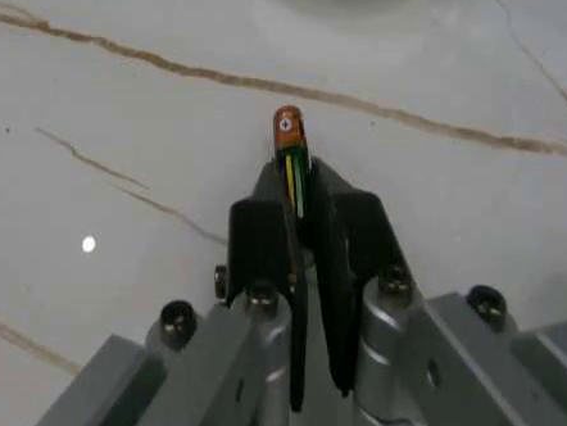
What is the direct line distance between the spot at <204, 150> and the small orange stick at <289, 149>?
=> approximately 3.2 cm
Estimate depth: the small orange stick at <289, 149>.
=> approximately 12.9 cm
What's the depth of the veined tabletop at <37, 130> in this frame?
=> approximately 14.5 cm
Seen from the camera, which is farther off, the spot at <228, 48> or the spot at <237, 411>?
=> the spot at <228, 48>
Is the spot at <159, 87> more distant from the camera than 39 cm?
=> no
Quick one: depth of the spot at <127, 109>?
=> approximately 15.1 cm
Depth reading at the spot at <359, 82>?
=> approximately 16.1 cm
